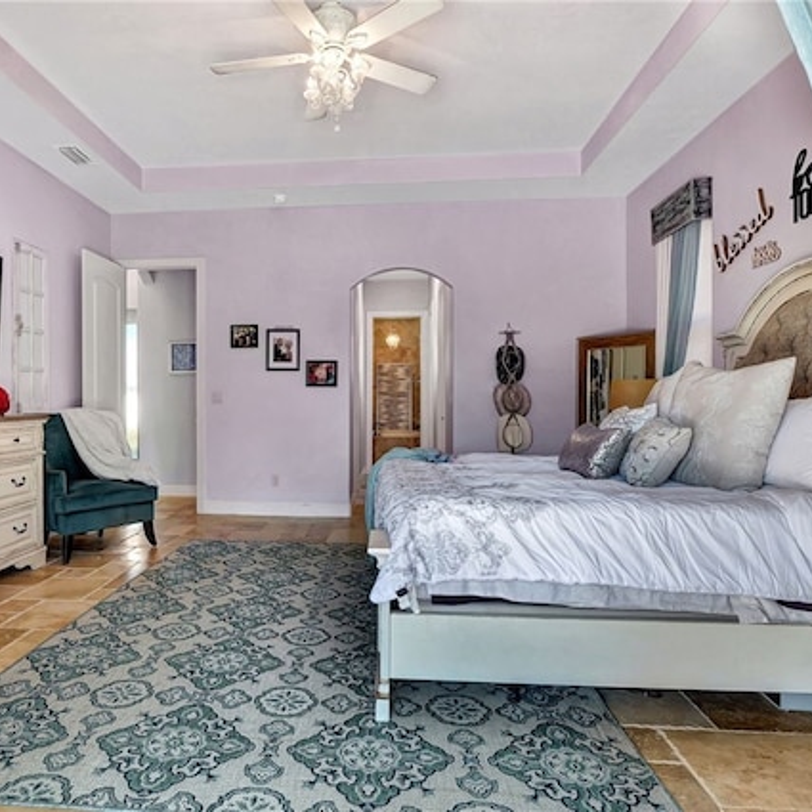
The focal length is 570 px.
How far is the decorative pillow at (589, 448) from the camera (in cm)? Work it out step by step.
Edge pixels: (560, 451), (626, 450)
Physical span ~ 32.4 cm
Span in the image = sqrt((626 - 560)**2 + (451 - 450)**2) = 66 px
Distance from the camera = focal length * physical span / span in the image = 570 * 32.4 / 66 = 279.8 cm
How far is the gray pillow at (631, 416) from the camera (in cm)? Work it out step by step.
Edge pixels: (600, 423), (656, 416)
Physical span ~ 28.9 cm
Span in the image = sqrt((656 - 600)**2 + (423 - 416)**2) = 56 px
Distance from the camera = focal length * physical span / span in the image = 570 * 28.9 / 56 = 294.2 cm
